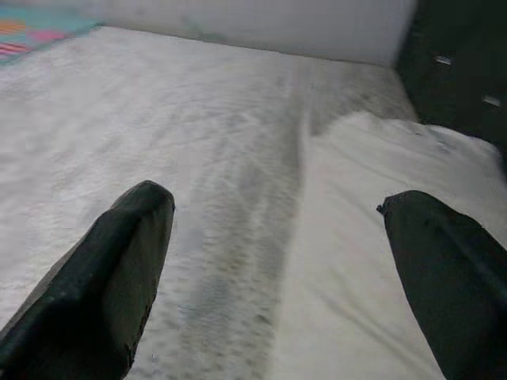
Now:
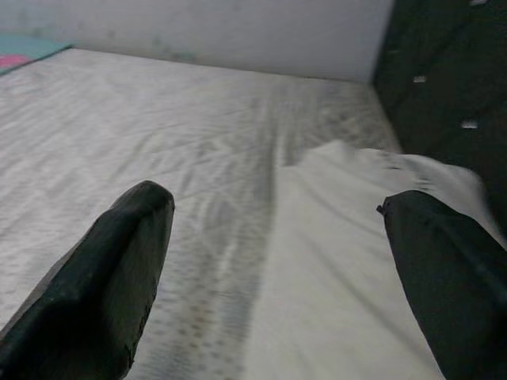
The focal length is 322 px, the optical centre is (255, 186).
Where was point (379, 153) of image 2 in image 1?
[404, 123]
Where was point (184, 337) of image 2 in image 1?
[223, 274]
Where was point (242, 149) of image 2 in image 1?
[269, 121]
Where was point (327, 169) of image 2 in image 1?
[355, 134]
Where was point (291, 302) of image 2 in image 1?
[326, 237]
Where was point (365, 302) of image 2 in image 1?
hidden
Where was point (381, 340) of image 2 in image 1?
hidden
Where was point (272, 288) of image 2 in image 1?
[307, 229]
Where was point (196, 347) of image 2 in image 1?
[235, 282]
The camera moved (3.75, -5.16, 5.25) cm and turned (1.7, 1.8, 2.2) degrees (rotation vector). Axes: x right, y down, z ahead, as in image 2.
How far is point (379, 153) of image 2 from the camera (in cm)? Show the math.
Match in image 1: (404, 123)
Lens distortion: small
Without the rotation = (404, 123) rotated by (-1.7, -1.8, -2.2) degrees = (389, 128)
Parallax in y = 128 − 153 = -25 px
Pixels from centre = 128 − 186 = -58 px
Depth = (focal length × move down − pixels from centre × move ahead) / parallax = (322 × (-5.16) − (-58) × 5.25) / (-25) = (-1661.52 − (-304.5)) / (-25) = -1357.02 / (-25) = 54.3 cm
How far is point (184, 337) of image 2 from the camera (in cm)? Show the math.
Match in image 1: (223, 274)
Lens distortion: small
Without the rotation = (223, 274) rotated by (-1.7, -1.8, -2.2) degrees = (216, 286)
Parallax in y = 286 − 337 = -51 px
Pixels from centre = 286 − 186 = 100 px
Depth = (focal length × move down − pixels from centre × move ahead) / parallax = (322 × (-5.16) − 100 × 5.25) / (-51) = (-1661.52 − 525) / (-51) = -2186.52 / (-51) = 42.9 cm
